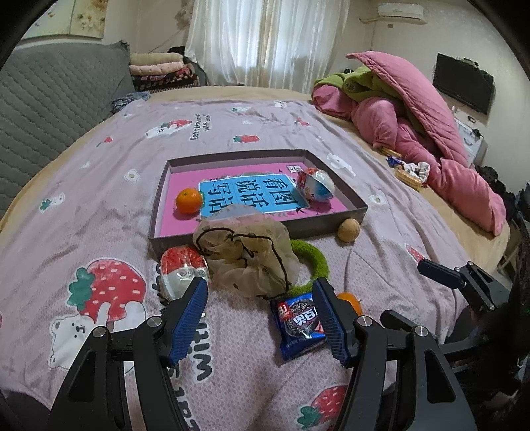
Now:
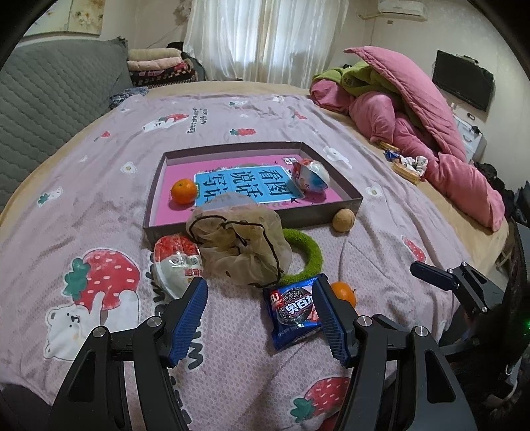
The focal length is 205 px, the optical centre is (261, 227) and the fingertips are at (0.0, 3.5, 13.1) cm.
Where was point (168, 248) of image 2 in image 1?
[175, 261]
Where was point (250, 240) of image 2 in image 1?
[258, 252]
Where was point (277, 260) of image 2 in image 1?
[284, 273]
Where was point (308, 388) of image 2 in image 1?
[315, 397]
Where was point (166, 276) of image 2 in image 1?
[174, 289]
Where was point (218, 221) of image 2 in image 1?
[225, 233]
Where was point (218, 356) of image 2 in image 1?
[226, 367]
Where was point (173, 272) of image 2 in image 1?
[181, 286]
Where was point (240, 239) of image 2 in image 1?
[247, 251]
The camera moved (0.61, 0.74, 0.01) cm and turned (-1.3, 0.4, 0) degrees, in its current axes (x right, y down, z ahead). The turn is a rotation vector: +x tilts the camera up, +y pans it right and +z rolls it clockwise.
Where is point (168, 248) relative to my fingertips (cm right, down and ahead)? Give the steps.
In image 1: (175, 261)
Lens distortion: small
Without the rotation = (175, 261) rotated by (1.3, -0.4, 0) degrees = (174, 256)
Parallax in y = 256 - 248 = 8 px, too small to triangulate
Estimated depth ≈ 17.7 cm
Right of the camera ≈ -8.7 cm
Down from the camera ≈ 2.0 cm
Offset = (right, down, depth) - fingertips = (-8.7, 2.0, 17.7) - (0.0, 3.5, 13.1) = (-8.7, -1.5, 4.6) cm
Between the fingers? no
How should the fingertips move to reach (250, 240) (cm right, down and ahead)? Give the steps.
In image 1: (258, 252)
Lens distortion: small
Without the rotation = (258, 252) rotated by (1.3, -0.4, 0) degrees = (257, 247)
Parallax in x = 257 - 250 = 7 px, too small to triangulate
Estimated depth ≈ 19.5 cm
Right of the camera = (x - centre x) · depth / focal length = (250 - 261) · 19.5 / 205 = -1.0 cm
Down from the camera = (y - centre y) · depth / focal length = (240 - 227) · 19.5 / 205 = 1.2 cm
Offset = (right, down, depth) - fingertips = (-1.0, 1.2, 19.5) - (0.0, 3.5, 13.1) = (-1.0, -2.3, 6.4) cm
Between the fingers? no
